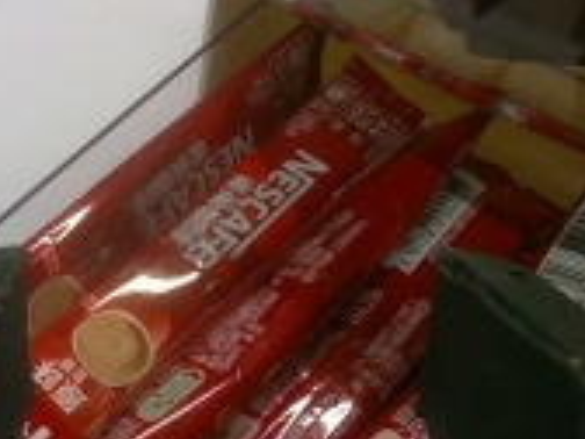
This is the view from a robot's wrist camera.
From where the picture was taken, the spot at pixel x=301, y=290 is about 14.0 cm away.
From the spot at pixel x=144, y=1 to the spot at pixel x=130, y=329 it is 23.1 cm.
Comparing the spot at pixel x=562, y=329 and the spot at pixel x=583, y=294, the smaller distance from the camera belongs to the spot at pixel x=562, y=329.
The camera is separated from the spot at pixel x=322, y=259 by 14.5 cm.
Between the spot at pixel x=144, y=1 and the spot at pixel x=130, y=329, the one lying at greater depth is the spot at pixel x=144, y=1.
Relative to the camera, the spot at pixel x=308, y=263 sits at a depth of 14.4 cm.
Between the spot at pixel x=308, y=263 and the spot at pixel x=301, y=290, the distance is 0.7 cm.
